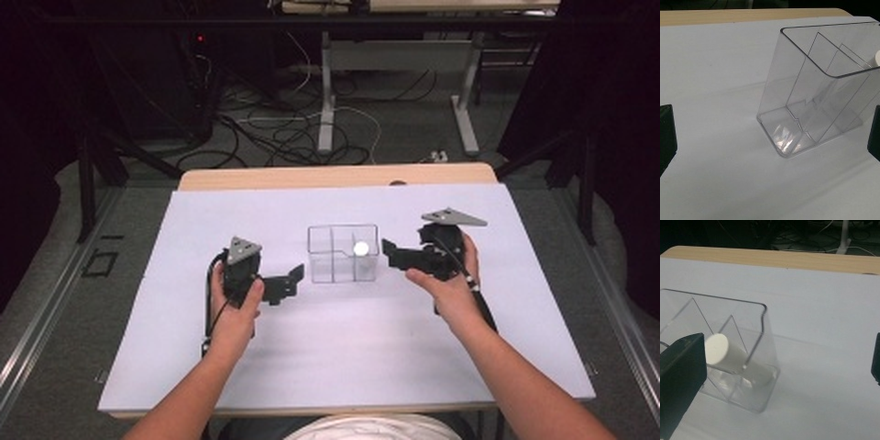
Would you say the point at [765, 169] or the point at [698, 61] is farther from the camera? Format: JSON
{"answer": "point at [698, 61]"}
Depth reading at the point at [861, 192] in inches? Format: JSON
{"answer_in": 7.5}
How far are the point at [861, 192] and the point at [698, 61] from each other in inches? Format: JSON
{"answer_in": 9.4}
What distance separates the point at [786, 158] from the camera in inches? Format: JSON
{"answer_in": 7.7}
